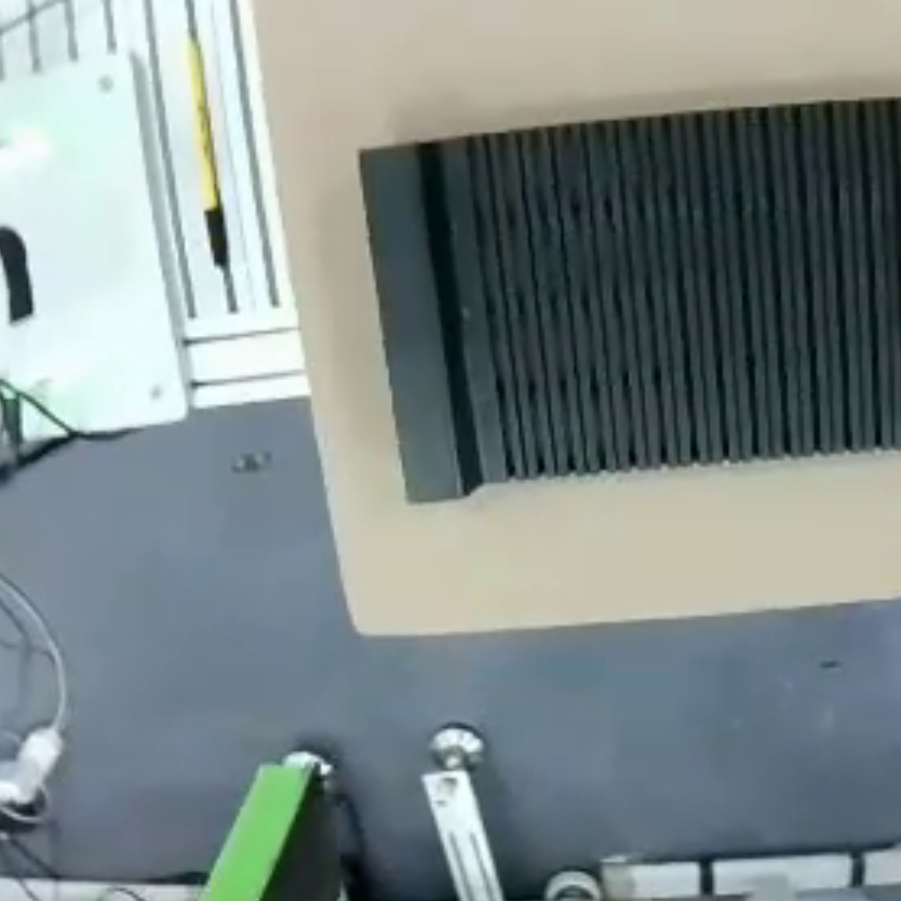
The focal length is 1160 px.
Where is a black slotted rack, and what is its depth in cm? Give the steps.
Pixel: (724, 286)
Endpoints: (834, 103), (863, 452)
Apparent size = √((863 − 834)² + (452 − 103)²) = 350 px
True size ≈ 17.7 cm
Depth = focal length × true size / apparent size = 1160 × 17.7 / 350 = 58.7 cm
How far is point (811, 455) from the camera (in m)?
0.606
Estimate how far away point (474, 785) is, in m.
1.707
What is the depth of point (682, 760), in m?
1.686
